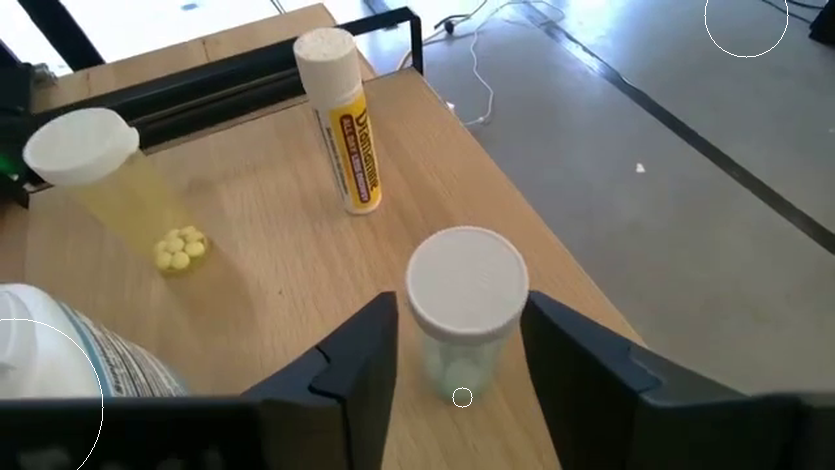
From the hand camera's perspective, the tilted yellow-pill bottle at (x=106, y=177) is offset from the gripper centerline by 0.03 metres up.
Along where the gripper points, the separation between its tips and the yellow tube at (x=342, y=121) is 0.05 metres.
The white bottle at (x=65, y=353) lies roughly 0.09 metres from the fingertips.
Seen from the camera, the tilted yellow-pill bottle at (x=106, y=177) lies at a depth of 0.12 metres.
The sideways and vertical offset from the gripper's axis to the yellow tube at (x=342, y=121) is 0.04 metres left and 0.04 metres up.
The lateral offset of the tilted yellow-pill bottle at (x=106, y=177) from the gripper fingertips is 0.10 metres left.
